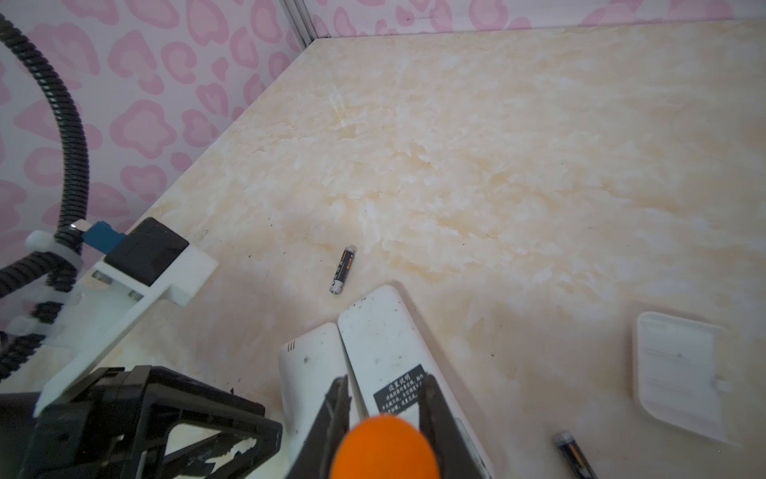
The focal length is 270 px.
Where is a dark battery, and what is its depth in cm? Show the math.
Position in the image: (347, 258)
Edges: (334, 293), (351, 246)
Size in the image = √((351 - 334)² + (293 - 246)²) = 50 px
Actual size ≈ 4.4 cm
Depth = focal length × actual size / size in the image = 270 × 4.4 / 50 = 23.8 cm
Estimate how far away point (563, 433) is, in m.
0.148
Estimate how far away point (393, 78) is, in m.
0.398
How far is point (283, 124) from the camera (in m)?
0.431
